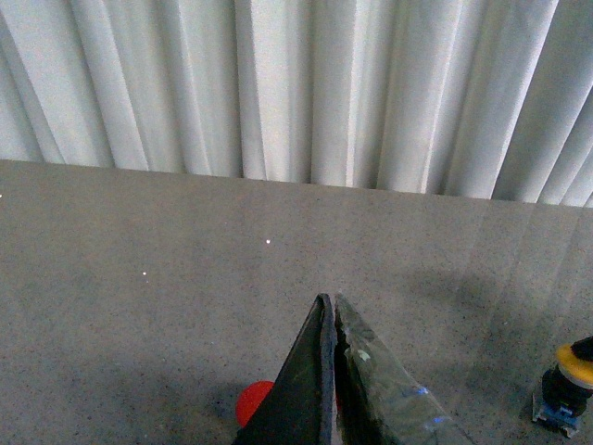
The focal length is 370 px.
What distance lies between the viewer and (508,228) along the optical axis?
58.6 cm

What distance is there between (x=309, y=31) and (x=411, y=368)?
0.505 m

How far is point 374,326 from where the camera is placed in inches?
16.12

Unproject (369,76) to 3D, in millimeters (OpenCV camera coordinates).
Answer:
(121, -251, 609)

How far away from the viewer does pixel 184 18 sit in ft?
1.844

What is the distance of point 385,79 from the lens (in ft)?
2.013

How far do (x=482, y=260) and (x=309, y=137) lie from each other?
0.360m

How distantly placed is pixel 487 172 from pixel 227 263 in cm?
47.3

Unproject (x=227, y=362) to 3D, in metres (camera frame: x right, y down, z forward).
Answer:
(-0.069, 0.135, 0.370)

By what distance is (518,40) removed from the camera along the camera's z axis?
519 mm

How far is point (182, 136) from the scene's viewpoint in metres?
0.693

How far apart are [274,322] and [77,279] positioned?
26.9cm

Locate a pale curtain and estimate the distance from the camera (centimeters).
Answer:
[278, 83], 61.4 centimeters

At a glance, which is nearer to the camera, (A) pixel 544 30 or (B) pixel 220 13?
(A) pixel 544 30

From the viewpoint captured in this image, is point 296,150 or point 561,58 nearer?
point 561,58

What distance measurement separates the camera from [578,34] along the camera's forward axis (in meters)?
0.514

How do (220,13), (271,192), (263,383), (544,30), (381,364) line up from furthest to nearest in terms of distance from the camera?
1. (271,192)
2. (220,13)
3. (544,30)
4. (263,383)
5. (381,364)

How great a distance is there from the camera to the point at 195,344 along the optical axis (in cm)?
38.9
